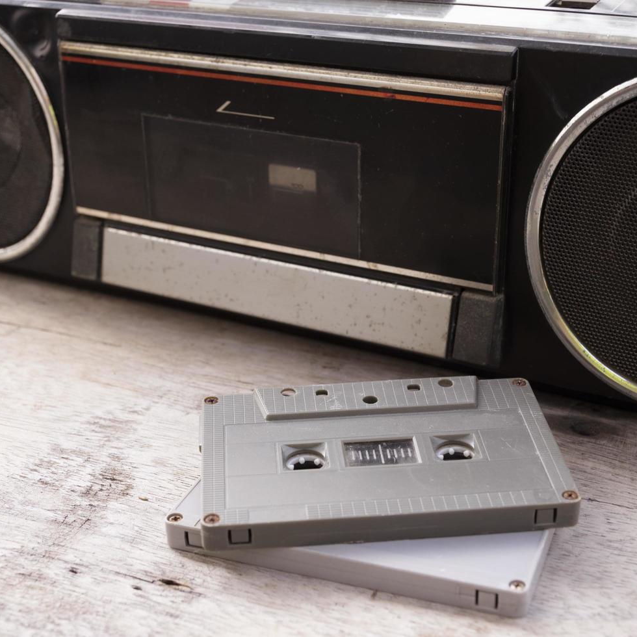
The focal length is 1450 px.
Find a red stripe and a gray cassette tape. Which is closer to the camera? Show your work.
Red stripe: pixel (281, 82), depth: about 46.9 cm
Gray cassette tape: pixel (400, 563), depth: about 39.5 cm
Comparison: 39.5 < 46.9
Closer to the camera: gray cassette tape
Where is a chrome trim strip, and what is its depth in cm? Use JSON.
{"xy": [286, 72], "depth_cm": 46.6}
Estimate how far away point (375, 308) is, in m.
0.484
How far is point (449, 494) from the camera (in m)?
0.404
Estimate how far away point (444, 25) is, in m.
0.450
